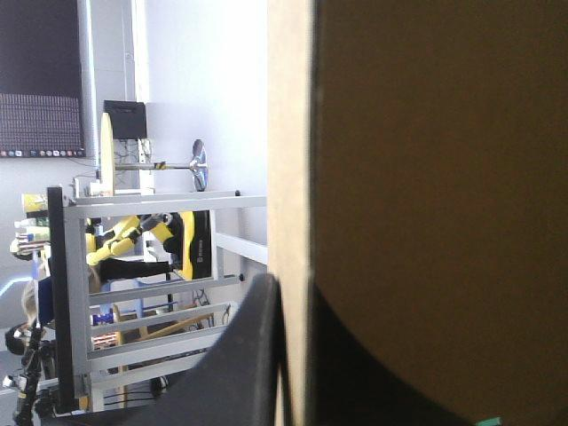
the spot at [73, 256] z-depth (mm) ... 1021
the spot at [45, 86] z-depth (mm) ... 4037
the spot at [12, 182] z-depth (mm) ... 4011
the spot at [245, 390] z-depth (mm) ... 67
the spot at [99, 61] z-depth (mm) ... 4165
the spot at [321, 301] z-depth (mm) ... 93
